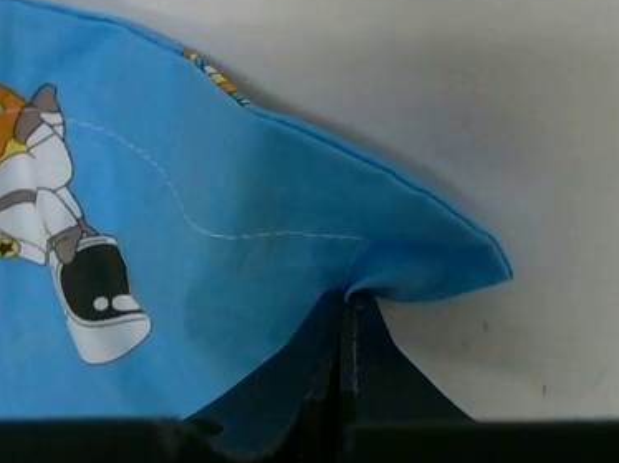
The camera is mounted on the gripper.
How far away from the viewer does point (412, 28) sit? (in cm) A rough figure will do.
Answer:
12
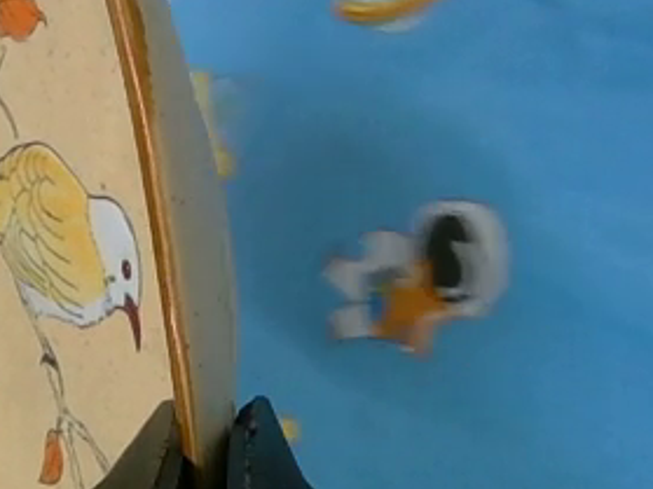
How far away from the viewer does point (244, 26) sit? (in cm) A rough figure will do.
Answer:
39
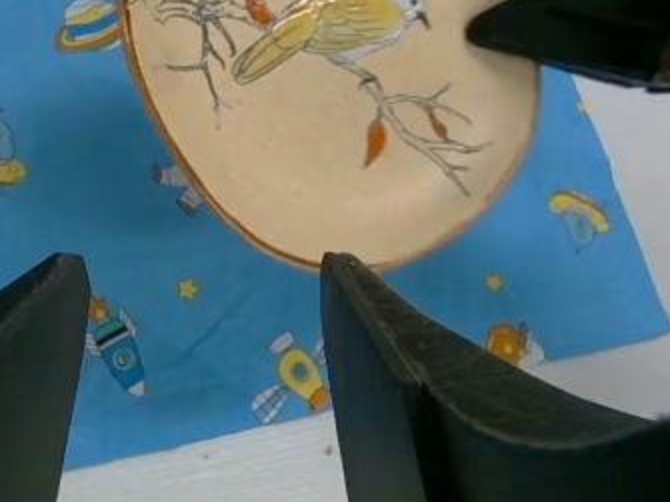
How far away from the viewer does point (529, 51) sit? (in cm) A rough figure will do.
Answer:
36
